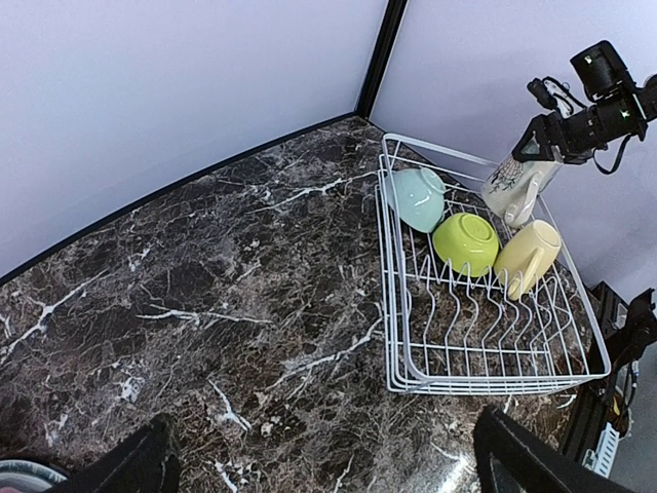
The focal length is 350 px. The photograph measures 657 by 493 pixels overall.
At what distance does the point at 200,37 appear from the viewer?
0.42 m

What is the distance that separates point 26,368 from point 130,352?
14.6 cm

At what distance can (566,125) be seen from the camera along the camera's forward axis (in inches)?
15.52

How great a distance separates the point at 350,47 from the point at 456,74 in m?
0.24

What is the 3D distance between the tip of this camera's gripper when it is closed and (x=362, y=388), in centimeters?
32.2

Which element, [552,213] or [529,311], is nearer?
[529,311]

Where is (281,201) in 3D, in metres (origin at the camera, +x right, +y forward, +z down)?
(-0.061, 0.563, -0.074)

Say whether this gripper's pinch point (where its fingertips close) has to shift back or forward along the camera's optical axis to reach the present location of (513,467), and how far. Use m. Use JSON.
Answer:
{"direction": "back", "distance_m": 0.025}

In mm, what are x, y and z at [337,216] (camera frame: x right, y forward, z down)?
(28, 568, -51)

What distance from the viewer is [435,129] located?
0.77 metres

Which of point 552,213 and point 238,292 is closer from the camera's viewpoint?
point 238,292

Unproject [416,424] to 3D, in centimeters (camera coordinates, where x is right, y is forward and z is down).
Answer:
(11.4, 37.0, 20.9)

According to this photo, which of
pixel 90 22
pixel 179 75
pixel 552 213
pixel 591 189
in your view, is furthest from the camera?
pixel 552 213

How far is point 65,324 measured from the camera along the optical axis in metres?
0.35

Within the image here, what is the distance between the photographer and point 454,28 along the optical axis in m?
0.61

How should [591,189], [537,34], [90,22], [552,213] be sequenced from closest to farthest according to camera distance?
[90,22] < [537,34] < [591,189] < [552,213]

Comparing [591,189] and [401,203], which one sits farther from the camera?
[591,189]

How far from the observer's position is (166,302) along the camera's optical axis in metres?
0.41

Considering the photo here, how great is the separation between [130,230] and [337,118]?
1.784 ft

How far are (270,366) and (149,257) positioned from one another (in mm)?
224

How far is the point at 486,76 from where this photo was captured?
62.2 centimetres

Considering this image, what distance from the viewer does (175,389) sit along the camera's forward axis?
34.5 cm

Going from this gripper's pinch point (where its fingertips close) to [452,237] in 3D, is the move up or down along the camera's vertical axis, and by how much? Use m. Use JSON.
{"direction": "up", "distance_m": 0.069}

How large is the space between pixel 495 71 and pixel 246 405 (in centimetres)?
73.7

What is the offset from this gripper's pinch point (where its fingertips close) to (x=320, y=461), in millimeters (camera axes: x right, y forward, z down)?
(-1, 234, 172)

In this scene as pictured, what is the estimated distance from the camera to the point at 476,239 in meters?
0.49

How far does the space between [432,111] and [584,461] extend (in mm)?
759
